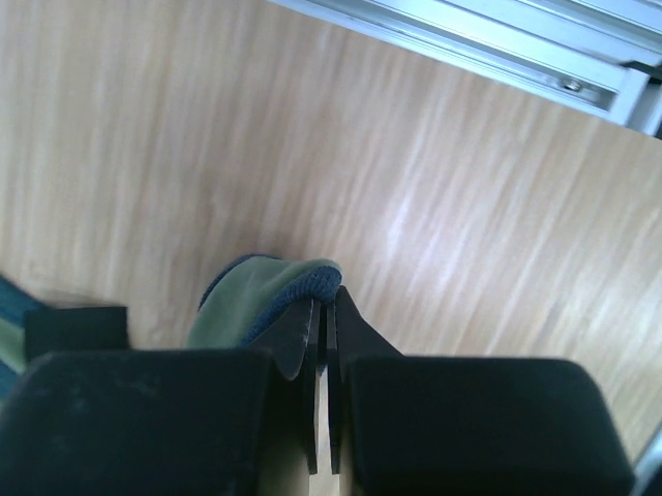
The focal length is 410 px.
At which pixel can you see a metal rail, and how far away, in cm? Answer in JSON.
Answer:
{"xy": [497, 47], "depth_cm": 17.0}

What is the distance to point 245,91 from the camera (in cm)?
15.8

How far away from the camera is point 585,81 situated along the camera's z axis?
0.177 metres

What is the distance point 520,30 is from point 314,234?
4.83 inches

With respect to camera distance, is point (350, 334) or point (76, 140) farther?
point (76, 140)

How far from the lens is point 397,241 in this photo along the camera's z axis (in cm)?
17.7

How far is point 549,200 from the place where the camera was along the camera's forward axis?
6.83 inches

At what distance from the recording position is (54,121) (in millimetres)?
160

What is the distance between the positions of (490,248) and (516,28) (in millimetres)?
94

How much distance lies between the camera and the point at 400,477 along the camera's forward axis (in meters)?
0.030

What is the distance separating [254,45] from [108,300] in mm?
127

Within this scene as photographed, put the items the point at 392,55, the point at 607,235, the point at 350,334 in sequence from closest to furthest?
1. the point at 350,334
2. the point at 392,55
3. the point at 607,235

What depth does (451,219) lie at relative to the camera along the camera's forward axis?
0.175 meters

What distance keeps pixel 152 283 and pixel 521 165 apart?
0.168m

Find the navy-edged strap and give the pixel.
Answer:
[264, 295]

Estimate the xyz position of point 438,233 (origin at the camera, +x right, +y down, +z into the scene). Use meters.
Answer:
(0.046, -0.006, 0.176)

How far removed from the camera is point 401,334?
190 mm

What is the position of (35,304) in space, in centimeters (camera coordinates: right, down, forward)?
(-13.4, 2.6, 18.0)

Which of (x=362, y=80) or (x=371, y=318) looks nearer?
(x=362, y=80)
